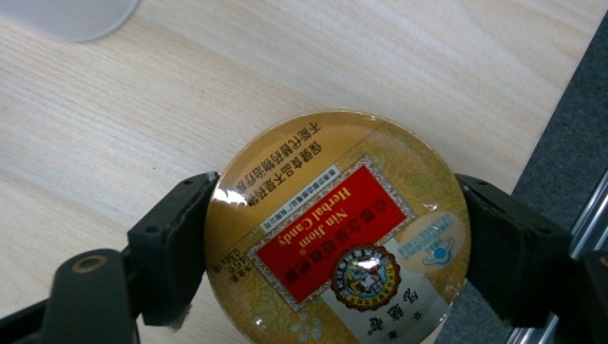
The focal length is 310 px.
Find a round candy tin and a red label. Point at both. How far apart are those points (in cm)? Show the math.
Round candy tin: pixel (339, 237), depth ≈ 6.9 cm
Red label: pixel (353, 217), depth ≈ 6.9 cm
Offset in the image plane ≈ 0.5 cm
Depth offset = 6.9 - 6.9 = 0.0 cm
Total distance = sqrt(offset in the image plane^2 + depth offset^2) = sqrt(0.5^2 + 0.0^2) = 0.5 cm
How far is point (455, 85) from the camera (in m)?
0.126
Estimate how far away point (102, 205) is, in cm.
12.9
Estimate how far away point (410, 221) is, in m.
0.069
